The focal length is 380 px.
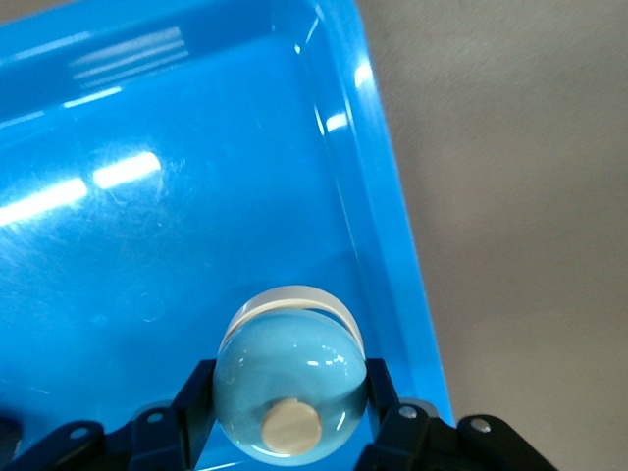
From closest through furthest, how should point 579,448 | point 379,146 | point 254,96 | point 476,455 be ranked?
point 476,455, point 379,146, point 254,96, point 579,448

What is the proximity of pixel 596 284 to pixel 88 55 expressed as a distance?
0.266 metres

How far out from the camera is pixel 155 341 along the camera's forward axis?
0.208 meters

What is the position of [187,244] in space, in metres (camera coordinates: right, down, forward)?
(-0.066, 0.004, 0.195)

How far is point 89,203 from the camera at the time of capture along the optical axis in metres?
0.191

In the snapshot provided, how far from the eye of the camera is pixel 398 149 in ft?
0.608

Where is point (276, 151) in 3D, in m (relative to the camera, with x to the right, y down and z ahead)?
(-0.019, -0.041, 0.183)

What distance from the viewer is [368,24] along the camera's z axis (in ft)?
0.566

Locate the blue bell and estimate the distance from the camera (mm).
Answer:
(286,373), 123 mm

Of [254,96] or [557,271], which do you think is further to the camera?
[557,271]

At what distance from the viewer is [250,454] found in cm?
12.9

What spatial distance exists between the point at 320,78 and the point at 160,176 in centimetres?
9.0

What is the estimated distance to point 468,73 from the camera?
6.98 inches

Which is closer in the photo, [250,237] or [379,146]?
[379,146]

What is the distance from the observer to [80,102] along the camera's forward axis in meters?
0.179

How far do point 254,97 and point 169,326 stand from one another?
5.04 inches

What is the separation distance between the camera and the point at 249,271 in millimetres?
198
